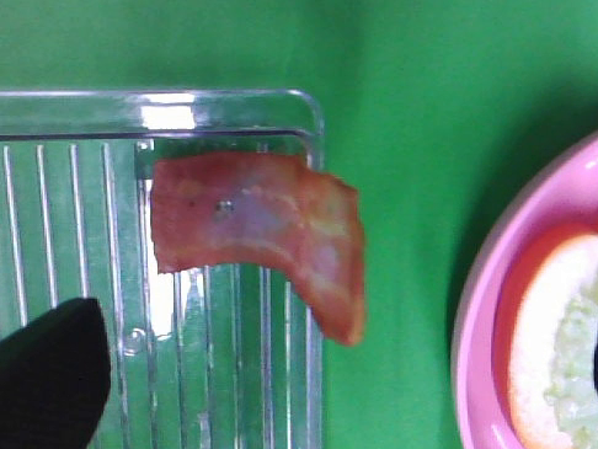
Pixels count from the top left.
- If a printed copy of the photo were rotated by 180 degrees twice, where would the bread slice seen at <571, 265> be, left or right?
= right
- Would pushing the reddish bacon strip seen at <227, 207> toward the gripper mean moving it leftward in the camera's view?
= no
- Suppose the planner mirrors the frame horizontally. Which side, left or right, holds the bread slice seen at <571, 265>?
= left
